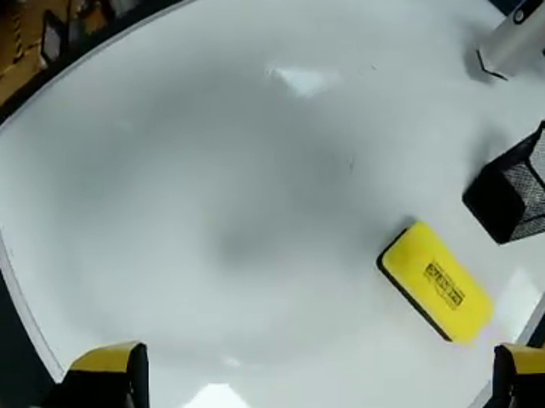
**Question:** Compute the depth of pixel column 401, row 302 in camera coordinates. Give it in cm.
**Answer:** 23.3 cm.

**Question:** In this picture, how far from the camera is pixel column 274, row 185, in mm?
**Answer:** 260 mm.

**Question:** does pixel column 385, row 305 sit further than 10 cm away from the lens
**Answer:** Yes.

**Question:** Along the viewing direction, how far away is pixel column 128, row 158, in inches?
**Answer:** 10.3 in.

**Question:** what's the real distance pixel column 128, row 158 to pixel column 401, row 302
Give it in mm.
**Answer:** 274 mm.

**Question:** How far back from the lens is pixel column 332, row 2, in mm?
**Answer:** 348 mm.

